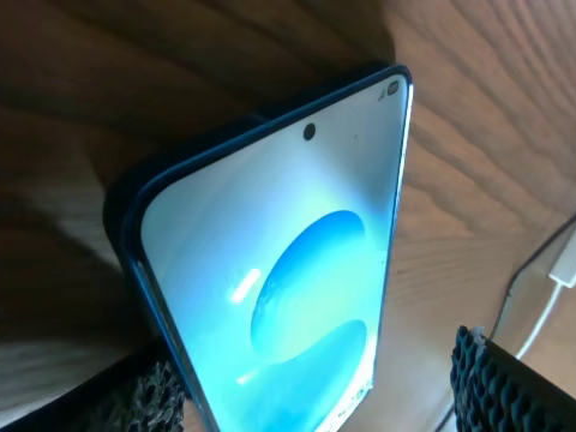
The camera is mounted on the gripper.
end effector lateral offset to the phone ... 13 mm left
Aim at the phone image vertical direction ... up
